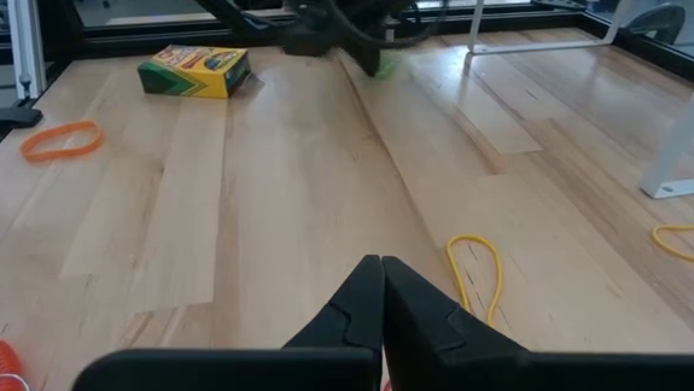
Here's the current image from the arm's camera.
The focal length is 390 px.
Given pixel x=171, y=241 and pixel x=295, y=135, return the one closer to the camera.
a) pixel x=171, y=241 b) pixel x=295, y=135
a
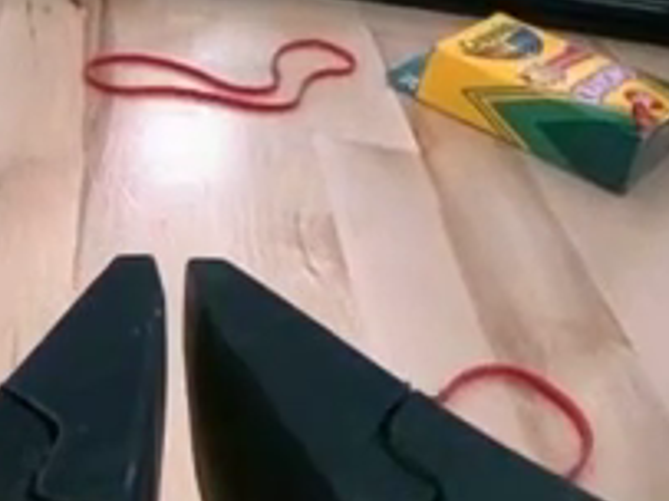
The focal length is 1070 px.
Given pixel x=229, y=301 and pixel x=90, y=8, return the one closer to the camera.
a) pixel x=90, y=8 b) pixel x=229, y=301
b
